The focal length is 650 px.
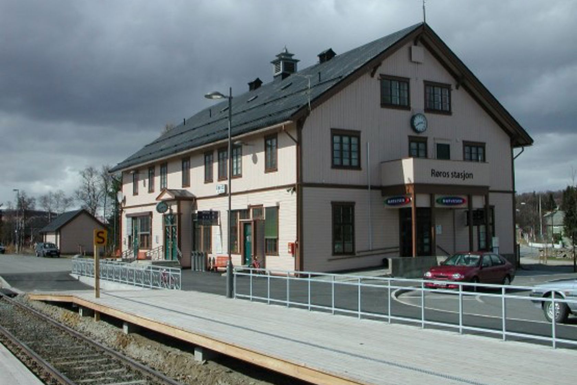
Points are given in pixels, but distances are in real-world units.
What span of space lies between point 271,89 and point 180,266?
11752mm

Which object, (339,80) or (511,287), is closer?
(511,287)

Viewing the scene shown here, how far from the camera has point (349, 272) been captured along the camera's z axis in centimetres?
2745

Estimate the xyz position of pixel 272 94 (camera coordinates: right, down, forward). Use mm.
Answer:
(-915, -5480, 36250)

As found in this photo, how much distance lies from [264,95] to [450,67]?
10.8m

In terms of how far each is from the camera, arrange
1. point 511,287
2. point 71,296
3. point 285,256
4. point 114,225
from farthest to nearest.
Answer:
point 114,225
point 285,256
point 71,296
point 511,287

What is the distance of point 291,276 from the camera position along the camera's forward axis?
27.3 meters

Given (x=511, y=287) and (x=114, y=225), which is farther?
(x=114, y=225)

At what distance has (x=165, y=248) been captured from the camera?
127 ft

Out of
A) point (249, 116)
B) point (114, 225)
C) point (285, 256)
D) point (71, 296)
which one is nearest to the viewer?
point (71, 296)

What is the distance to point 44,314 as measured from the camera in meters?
21.9

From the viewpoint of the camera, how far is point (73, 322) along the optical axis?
63.3ft

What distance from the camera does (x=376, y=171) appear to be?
1169 inches

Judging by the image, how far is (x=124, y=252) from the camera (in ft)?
148

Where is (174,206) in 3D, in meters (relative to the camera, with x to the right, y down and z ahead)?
(-6.53, 0.78, 37.06)

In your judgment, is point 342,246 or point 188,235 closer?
point 342,246

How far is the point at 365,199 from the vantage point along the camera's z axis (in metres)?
29.1

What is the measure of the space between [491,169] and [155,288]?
19.4 m

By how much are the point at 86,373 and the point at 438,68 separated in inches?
989

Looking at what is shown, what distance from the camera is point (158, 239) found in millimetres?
39812

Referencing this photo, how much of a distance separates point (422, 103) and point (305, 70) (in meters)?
9.21

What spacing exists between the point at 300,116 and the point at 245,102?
44.7 feet

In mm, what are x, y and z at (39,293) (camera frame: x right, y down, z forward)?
(-9125, 3684, 23703)
